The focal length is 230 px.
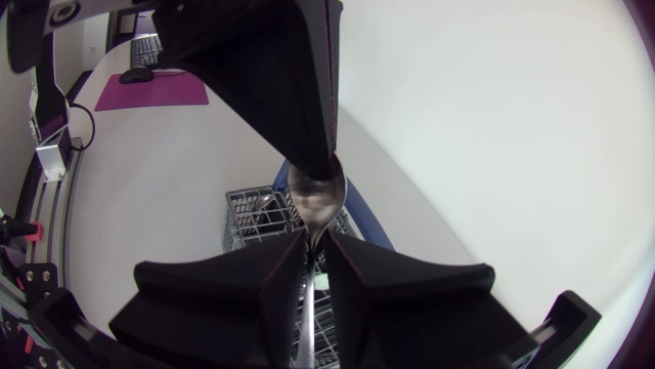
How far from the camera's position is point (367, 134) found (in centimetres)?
85.5

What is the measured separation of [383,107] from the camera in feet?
2.625

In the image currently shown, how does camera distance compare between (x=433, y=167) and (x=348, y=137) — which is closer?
(x=433, y=167)

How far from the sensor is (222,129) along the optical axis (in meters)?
0.534

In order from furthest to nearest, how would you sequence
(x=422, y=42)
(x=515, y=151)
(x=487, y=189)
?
1. (x=422, y=42)
2. (x=487, y=189)
3. (x=515, y=151)

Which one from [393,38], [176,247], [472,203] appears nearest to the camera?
[176,247]

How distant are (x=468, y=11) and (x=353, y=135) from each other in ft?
1.958

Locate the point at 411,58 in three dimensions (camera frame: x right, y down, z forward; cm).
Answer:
(31.8, -38.7, 67.8)

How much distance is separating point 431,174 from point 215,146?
2.052 feet

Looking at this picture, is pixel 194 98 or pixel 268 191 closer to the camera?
pixel 268 191

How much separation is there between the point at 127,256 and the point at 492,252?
0.851 m

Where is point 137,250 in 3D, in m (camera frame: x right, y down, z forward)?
(-0.265, 0.114, 0.252)

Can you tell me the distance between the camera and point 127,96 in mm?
463

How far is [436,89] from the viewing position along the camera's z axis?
631 millimetres

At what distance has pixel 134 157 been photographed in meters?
0.360

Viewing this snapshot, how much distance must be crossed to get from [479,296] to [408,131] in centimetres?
76.4

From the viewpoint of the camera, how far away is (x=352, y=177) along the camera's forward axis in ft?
1.984

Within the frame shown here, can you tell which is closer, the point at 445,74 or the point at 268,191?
the point at 268,191

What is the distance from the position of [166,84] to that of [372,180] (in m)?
0.692

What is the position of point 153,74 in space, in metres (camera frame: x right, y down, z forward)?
(-0.529, -0.316, 0.559)

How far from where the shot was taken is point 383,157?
77.0 cm

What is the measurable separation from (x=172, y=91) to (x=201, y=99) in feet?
0.334

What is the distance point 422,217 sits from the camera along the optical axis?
0.602 m
